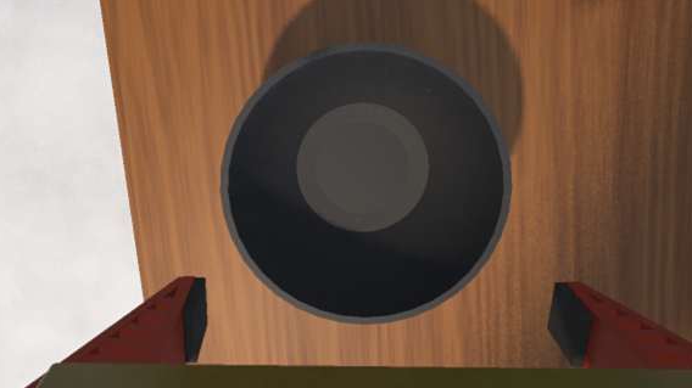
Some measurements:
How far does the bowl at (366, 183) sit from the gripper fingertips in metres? About 0.128 meters straight-line.
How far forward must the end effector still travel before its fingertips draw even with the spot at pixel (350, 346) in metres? 0.121 meters ahead.
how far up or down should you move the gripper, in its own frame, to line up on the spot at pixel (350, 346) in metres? Approximately 0.098 meters down.
